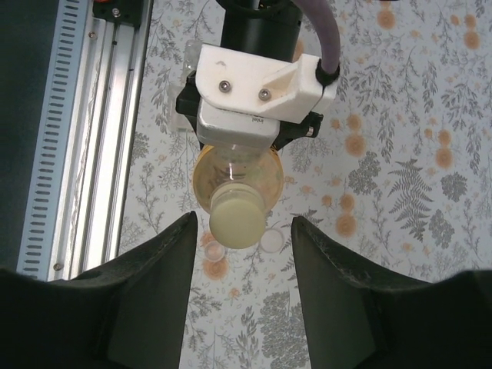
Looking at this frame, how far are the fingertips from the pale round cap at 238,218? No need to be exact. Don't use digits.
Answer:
five millimetres
